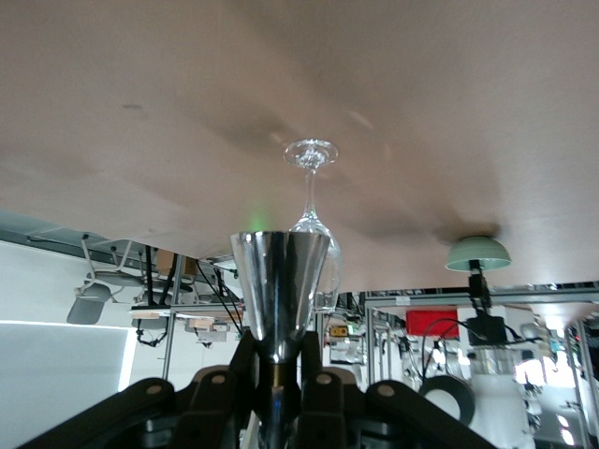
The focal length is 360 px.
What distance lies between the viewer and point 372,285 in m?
1.446

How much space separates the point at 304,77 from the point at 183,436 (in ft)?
1.017

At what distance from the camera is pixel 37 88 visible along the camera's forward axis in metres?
0.352

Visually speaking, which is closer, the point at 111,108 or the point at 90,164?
the point at 111,108

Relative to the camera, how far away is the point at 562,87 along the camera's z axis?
1.089 feet

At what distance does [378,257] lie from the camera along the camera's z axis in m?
0.987

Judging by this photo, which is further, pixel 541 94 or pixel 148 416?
pixel 541 94

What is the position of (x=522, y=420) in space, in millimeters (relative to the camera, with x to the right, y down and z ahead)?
(400, 349, 653)

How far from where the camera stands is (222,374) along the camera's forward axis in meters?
0.120

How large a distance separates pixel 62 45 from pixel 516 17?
1.180ft

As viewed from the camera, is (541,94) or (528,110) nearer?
(541,94)

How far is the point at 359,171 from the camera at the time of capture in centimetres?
50.5

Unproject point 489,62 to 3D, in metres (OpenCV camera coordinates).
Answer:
(0.158, -0.141, 0.305)

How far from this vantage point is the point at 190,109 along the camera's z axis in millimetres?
381

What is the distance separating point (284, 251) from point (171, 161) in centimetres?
41.4

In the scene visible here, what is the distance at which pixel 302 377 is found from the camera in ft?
0.418

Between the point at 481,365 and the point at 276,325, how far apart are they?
692 millimetres

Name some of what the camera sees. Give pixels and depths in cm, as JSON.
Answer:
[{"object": "shiny steel cone-shaped cup", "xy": [281, 290], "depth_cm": 13.1}]
